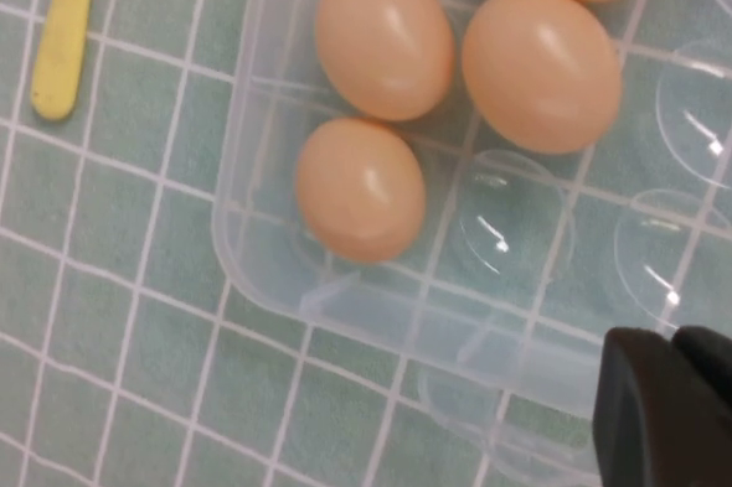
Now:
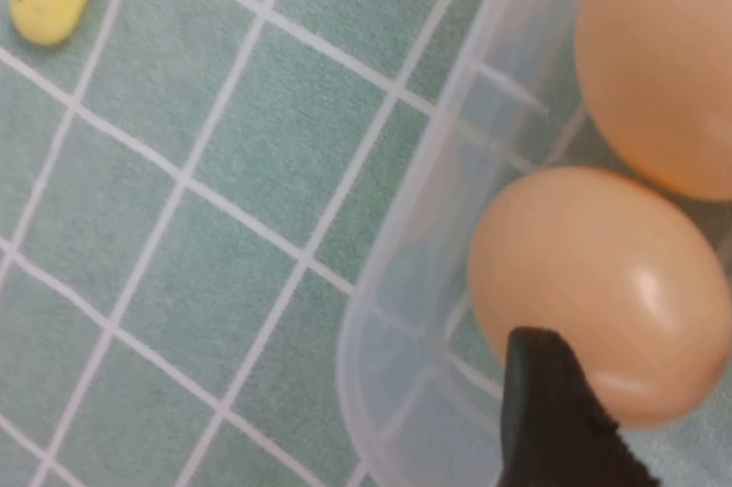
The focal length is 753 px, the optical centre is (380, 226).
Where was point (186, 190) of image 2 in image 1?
[164, 187]
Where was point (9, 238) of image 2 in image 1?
[60, 250]
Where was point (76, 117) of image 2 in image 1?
[86, 159]
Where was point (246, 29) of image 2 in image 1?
[178, 78]
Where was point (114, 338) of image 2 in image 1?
[141, 295]
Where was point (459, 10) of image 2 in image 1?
[297, 37]
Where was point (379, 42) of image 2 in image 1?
[257, 67]
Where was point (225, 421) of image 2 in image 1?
[222, 327]
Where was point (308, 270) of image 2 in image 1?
[248, 217]
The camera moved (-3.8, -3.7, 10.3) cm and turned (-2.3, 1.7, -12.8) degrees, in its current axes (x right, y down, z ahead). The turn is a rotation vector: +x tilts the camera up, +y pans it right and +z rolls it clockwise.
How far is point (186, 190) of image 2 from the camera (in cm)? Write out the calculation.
In image 1: (164, 187)
Lens distortion: small
Corrected for the turn = (164, 187) rotated by (2.3, -1.7, 12.8) degrees = (156, 106)
Parallax in y = 106 − 190 = -84 px
Pixels from centre = 106 − 226 = -120 px
Depth = (focal length × move down − pixels from centre × move ahead) ÷ parallax = (753 × (-3.7) − (-120) × 10.3) ÷ (-84) = (-2786.1 − (-1236)) ÷ (-84) = -1550.1 ÷ (-84) = 18.5 cm
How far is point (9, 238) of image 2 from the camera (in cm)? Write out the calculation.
In image 1: (60, 250)
Lens distortion: small
Corrected for the turn = (60, 250) rotated by (2.3, -1.7, 12.8) degrees = (39, 145)
Parallax in y = 145 − 238 = -93 px
Pixels from centre = 145 − 226 = -81 px
Depth = (focal length × move down − pixels from centre × move ahead) ÷ parallax = (753 × (-3.7) − (-81) × 10.3) ÷ (-93) = (-2786.1 − (-834.3)) ÷ (-93) = -1951.8 ÷ (-93) = 21.0 cm
